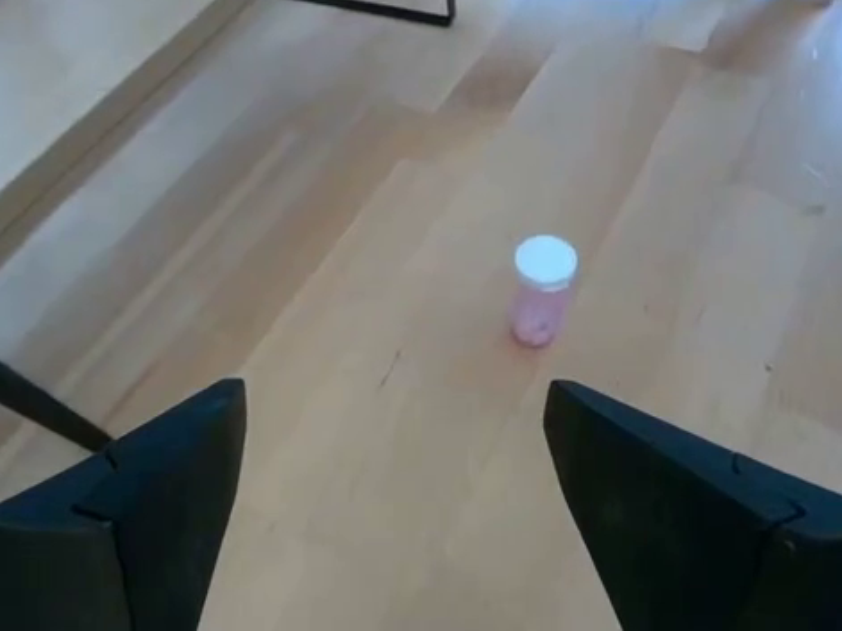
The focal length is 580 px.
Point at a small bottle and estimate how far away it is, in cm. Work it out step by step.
Position in the image: (544, 254)
Endpoints: (518, 289), (570, 292)
Span in the image = sqrt((570 - 518)^2 + (292 - 289)^2) = 52 px
Actual span ≈ 2.2 cm
Distance from the camera = focal length * actual span / span in the image = 580 * 2.2 / 52 = 24.5 cm
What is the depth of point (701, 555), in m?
0.066
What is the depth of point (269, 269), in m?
0.359
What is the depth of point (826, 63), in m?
0.372
